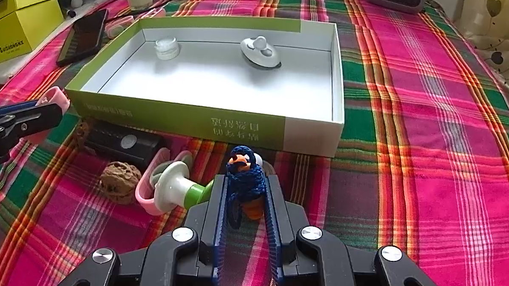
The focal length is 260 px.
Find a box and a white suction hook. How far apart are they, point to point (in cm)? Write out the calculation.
Box: at (210, 94), depth ≈ 23.8 cm
White suction hook: at (257, 50), depth ≈ 24.7 cm
Gap across the image ≈ 6.2 cm
Depth gap = 24.7 − 23.8 = 0.9 cm
Distance = √(gap across the image² + depth gap²) = √(6.2² + 0.9²) = 6.3 cm
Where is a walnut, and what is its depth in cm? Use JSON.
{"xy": [120, 178], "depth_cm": 15.0}
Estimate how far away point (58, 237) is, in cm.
14.3
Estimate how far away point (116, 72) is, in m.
0.278
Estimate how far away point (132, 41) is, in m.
0.298
